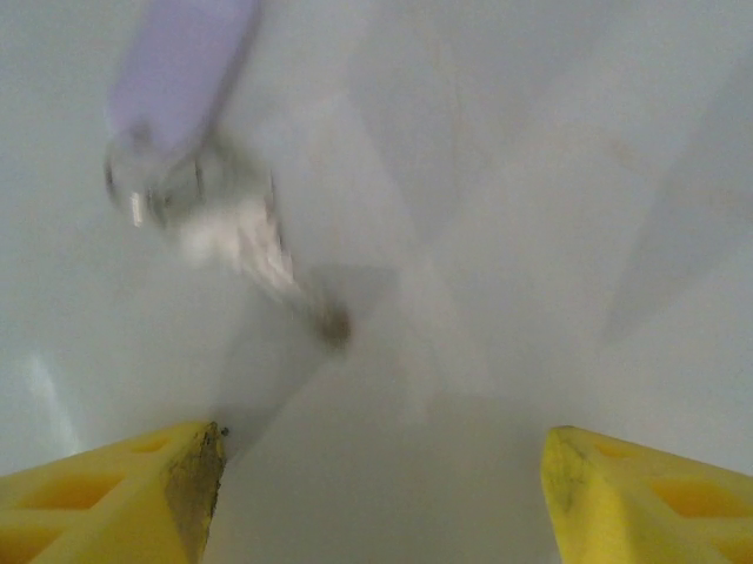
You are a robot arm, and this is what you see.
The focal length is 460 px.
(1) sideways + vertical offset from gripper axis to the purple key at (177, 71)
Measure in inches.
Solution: Move 1.7in to the left and 2.7in up.
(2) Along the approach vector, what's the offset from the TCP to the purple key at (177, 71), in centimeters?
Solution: Still 3.9cm.
